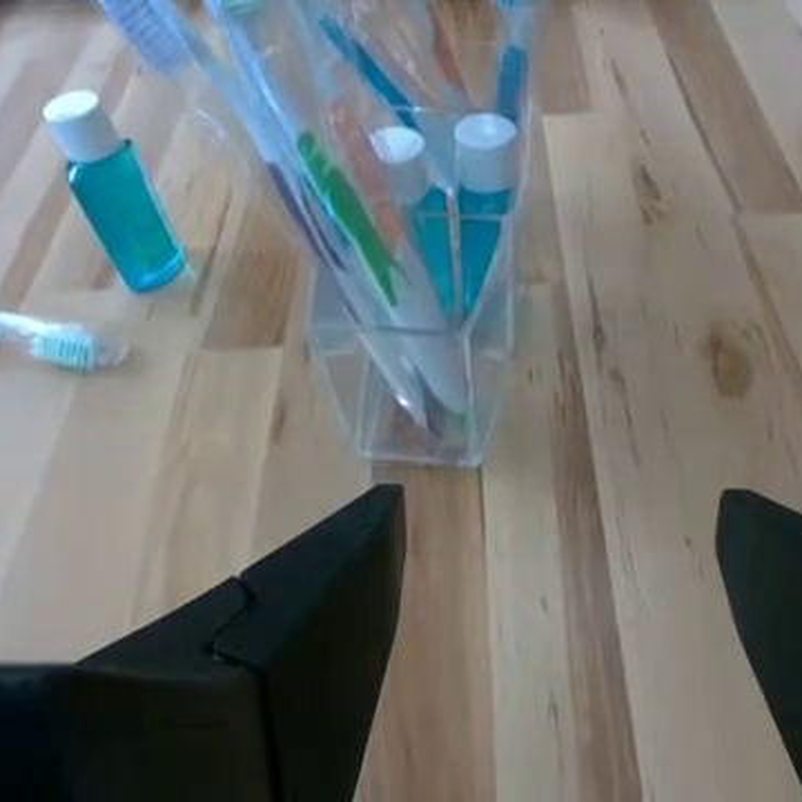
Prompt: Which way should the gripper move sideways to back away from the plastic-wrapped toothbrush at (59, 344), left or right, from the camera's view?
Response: Right

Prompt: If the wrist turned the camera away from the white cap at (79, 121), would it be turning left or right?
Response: Right

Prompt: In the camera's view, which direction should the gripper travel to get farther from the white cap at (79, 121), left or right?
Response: Right

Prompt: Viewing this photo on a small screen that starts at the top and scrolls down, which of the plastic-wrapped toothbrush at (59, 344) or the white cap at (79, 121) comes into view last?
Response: The plastic-wrapped toothbrush

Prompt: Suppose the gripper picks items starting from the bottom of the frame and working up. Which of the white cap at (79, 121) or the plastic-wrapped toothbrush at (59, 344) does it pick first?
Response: The plastic-wrapped toothbrush

